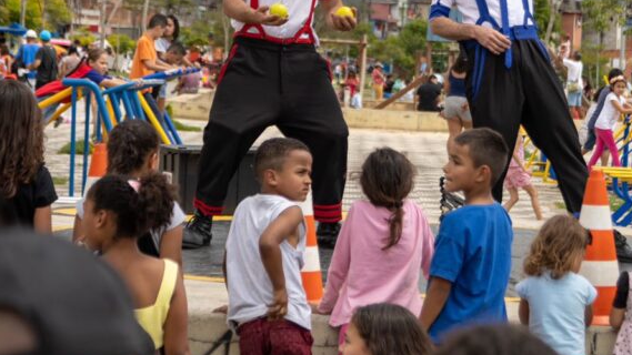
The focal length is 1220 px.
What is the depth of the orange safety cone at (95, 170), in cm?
564.1
